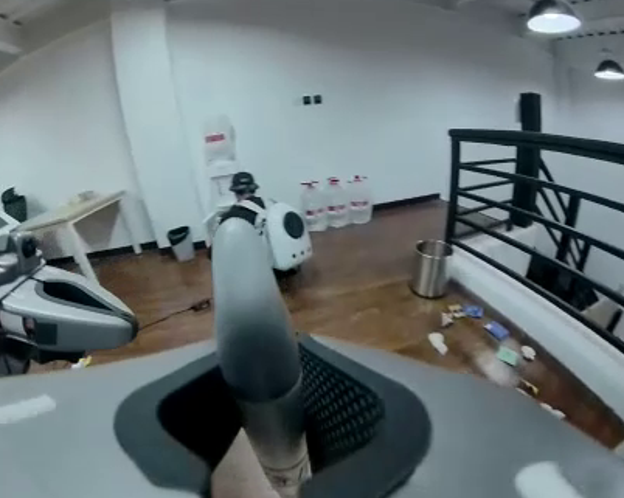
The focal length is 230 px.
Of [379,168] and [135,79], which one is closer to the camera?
[135,79]

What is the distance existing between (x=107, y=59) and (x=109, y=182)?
1.323 m

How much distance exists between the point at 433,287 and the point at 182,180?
2.260m

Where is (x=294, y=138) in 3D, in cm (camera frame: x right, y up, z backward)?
(-17.0, 116.0, -229.0)

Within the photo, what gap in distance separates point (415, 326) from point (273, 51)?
264.0cm

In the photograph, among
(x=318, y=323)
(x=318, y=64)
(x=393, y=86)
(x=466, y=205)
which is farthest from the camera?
(x=466, y=205)

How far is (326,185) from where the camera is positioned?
2487 millimetres

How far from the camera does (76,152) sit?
1.626 metres

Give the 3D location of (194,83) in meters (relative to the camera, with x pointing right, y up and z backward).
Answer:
(-1.121, 1.623, -1.767)

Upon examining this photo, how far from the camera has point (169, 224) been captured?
209.1cm

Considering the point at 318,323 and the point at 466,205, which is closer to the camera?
the point at 318,323

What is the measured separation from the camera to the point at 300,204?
8.182 ft

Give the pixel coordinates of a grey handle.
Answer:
(247,292)

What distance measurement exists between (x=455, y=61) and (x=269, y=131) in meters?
2.729

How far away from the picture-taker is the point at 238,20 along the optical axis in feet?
5.226

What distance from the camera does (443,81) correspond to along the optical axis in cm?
243.3

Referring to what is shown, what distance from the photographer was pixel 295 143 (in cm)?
231.2

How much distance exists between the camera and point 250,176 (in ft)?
5.756
